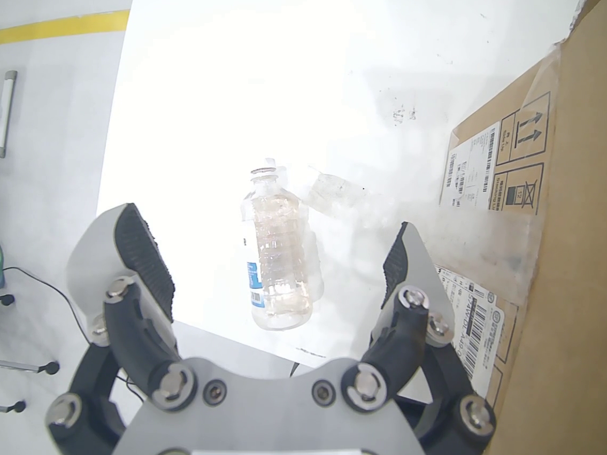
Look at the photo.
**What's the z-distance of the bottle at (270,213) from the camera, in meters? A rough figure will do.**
Approximately 0.27 m

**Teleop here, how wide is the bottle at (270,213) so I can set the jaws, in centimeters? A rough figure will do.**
Approximately 7 cm

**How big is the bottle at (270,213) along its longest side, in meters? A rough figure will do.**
Approximately 0.18 m

